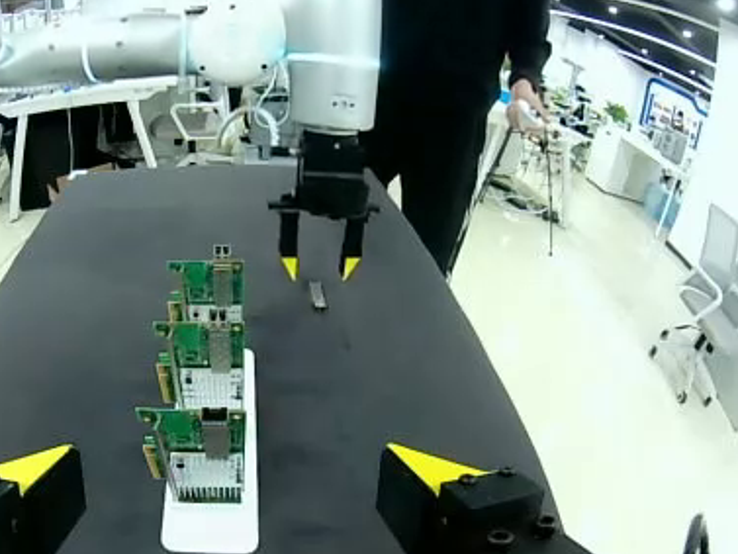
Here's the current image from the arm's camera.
Distance of the spot at pixel (547, 241) from the lens?
Answer:
105.0 inches
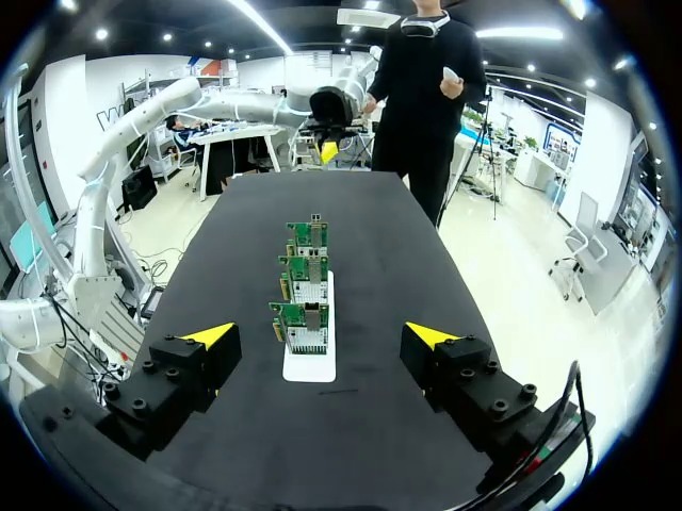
Distance of the spot at pixel (378, 311) from the lens?
Answer:
15.2 inches
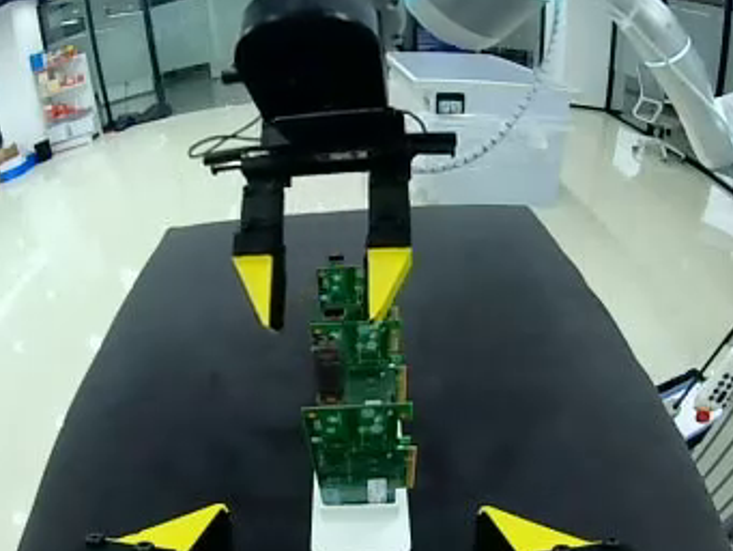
Distance of the spot at pixel (385, 207) from the lens?
Answer:
9.1 inches
